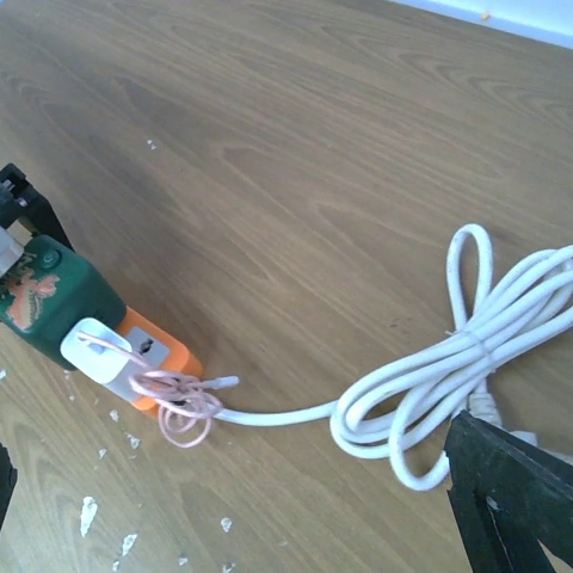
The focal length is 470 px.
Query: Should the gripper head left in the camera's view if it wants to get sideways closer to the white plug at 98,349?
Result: yes
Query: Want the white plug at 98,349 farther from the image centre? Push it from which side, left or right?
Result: right
